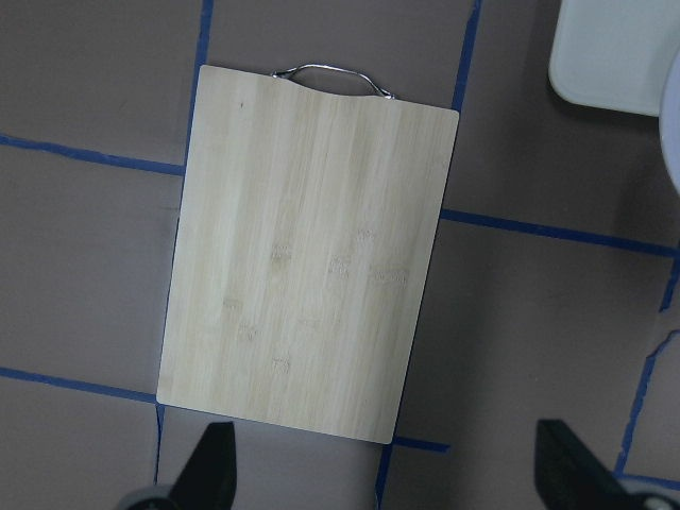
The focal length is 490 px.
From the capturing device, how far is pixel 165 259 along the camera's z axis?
48.7cm

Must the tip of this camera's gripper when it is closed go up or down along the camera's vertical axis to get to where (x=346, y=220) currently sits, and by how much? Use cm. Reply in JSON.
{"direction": "up", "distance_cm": 9.2}

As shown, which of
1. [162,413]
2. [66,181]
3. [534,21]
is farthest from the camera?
[162,413]

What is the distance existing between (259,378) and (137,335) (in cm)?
13.2

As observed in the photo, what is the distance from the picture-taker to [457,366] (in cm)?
49.6

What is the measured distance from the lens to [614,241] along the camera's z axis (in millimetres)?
470

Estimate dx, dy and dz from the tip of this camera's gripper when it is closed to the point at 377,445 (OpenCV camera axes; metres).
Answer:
(0.024, 0.138, 0.351)

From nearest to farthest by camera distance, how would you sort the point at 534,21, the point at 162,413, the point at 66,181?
1. the point at 534,21
2. the point at 66,181
3. the point at 162,413

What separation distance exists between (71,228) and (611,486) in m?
0.503

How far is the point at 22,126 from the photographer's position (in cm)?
47.0

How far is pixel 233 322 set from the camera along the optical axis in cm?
48.4

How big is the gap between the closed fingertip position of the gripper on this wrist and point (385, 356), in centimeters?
33.1

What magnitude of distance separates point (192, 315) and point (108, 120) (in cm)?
20.2

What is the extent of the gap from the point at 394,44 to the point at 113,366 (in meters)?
0.421

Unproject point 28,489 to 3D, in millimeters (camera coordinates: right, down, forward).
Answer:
(-341, 252, 531)

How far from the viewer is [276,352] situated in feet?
1.598

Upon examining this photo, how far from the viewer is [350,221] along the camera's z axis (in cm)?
46.7

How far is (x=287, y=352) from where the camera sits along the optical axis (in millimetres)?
487

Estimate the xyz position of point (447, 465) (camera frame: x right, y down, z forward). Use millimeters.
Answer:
(109, 218, 513)

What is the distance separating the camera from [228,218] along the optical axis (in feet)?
1.540

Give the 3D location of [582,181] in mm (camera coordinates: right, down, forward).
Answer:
(226, -71, 464)

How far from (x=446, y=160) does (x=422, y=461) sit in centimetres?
30.8

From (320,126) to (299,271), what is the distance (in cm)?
13.7

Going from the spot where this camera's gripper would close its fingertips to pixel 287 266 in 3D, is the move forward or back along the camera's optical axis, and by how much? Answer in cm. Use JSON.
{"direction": "forward", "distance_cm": 31.4}

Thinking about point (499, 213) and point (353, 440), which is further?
point (353, 440)

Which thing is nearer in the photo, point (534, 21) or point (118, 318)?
point (534, 21)

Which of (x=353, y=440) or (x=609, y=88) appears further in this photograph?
(x=353, y=440)
